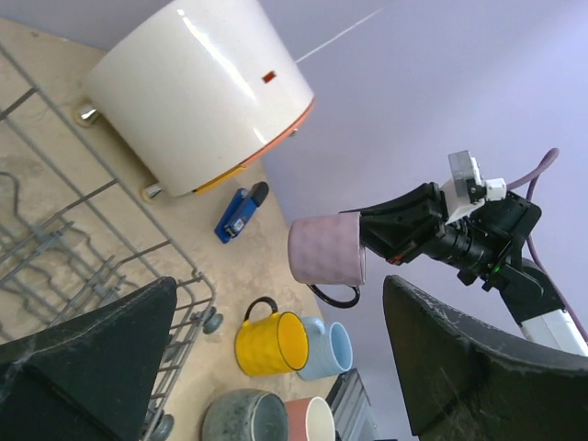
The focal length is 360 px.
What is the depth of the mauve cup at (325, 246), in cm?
44.1
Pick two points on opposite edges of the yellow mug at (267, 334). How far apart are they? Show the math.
Actual span ≈ 10.9 cm
Edge pixels: (236, 338), (305, 331)
Span in the image = √((305 − 236)² + (338 − 331)²) = 69 px
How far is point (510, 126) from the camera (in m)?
0.68
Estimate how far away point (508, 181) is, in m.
0.69
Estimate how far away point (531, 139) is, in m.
0.66
